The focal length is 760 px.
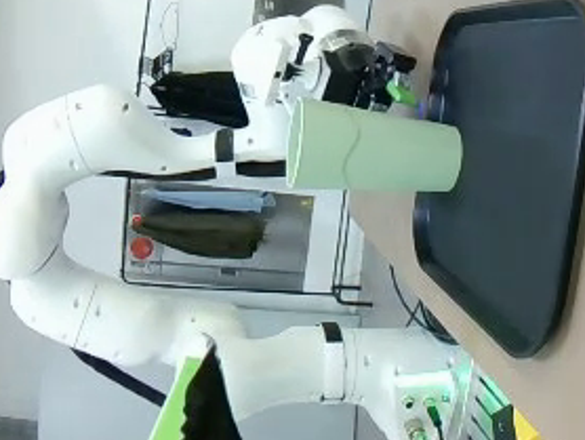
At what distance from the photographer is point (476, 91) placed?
2.225 ft

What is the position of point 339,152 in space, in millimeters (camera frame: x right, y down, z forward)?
(42, -60, 680)

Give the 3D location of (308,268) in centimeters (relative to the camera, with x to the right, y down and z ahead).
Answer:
(8.8, 28.6, 450.1)

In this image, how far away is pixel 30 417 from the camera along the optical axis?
14.465ft

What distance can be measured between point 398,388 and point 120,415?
3658 mm

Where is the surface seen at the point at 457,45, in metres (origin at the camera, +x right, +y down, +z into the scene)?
(0.162, -0.173, 0.731)

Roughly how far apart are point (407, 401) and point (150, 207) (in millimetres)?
3333

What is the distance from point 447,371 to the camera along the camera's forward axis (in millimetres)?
1030

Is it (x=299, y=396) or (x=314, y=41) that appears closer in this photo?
(x=314, y=41)

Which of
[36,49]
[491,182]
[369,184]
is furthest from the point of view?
[36,49]

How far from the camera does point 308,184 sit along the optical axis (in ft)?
2.291

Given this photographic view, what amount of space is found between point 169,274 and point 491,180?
12.824ft

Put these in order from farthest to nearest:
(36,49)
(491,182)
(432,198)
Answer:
(36,49)
(432,198)
(491,182)

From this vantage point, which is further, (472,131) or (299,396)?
(299,396)

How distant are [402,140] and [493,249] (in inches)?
5.62

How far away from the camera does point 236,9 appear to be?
4184 millimetres

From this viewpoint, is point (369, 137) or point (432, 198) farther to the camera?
point (432, 198)

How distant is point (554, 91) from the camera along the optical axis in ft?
1.690

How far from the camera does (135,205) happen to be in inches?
166.31

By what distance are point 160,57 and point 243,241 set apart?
3.620ft

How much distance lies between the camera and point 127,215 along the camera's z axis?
168.64 inches

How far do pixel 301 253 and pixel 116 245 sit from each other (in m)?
1.079

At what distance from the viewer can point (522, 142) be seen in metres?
0.565
